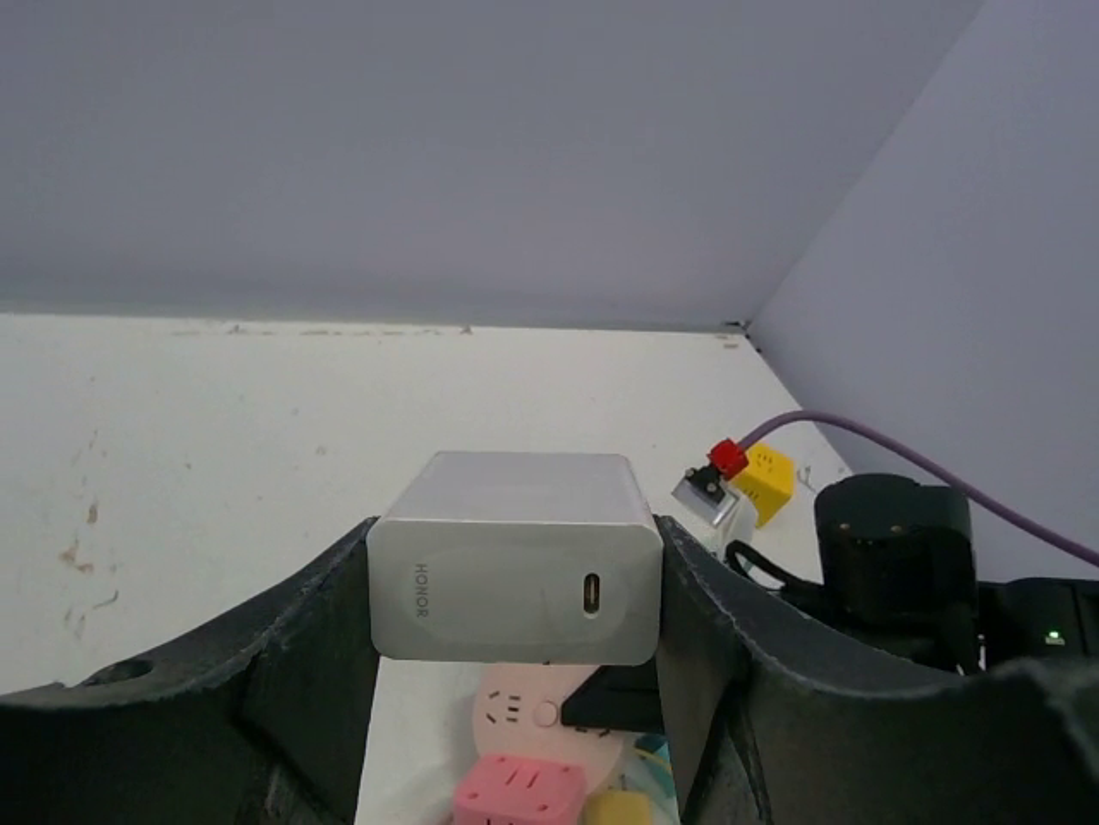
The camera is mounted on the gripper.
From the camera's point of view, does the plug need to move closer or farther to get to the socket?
Farther
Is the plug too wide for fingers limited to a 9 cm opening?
Nope
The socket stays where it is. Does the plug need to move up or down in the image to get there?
Down
